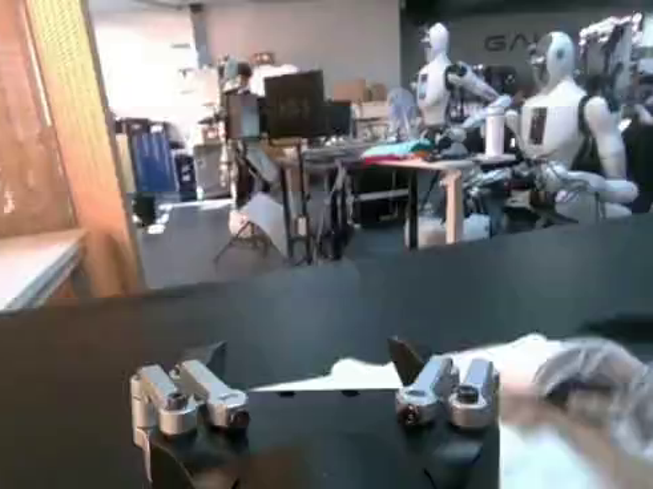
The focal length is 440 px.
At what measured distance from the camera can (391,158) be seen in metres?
2.070

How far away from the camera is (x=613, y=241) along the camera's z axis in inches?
26.04

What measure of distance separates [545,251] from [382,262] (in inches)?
8.90

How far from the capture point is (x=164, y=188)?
572.0cm

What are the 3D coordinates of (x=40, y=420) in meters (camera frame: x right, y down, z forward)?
(-0.238, 0.147, 0.344)

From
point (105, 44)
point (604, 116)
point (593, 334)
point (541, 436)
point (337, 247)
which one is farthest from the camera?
point (105, 44)

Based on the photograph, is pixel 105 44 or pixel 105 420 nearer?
pixel 105 420

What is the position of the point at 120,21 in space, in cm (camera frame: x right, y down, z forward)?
(-253.9, -274.5, 517.3)

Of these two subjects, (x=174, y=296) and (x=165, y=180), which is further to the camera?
(x=165, y=180)

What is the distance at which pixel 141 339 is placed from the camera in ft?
1.566

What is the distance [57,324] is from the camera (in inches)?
20.65

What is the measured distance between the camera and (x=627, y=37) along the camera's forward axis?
236.0cm

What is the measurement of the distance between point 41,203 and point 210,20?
5.121 meters

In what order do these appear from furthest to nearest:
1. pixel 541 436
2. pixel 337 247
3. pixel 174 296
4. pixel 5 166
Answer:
pixel 337 247, pixel 5 166, pixel 174 296, pixel 541 436

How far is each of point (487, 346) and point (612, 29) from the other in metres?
2.691

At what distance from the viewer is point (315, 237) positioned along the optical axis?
286.8cm

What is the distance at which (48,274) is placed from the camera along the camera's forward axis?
783 millimetres

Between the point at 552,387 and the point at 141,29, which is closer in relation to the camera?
the point at 552,387

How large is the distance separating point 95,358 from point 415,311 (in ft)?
1.138

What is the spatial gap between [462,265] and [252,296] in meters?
0.288

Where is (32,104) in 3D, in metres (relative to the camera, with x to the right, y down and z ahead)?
(-0.821, -0.393, 1.152)

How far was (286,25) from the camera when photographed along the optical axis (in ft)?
18.475

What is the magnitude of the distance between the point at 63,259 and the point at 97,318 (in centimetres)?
43.1
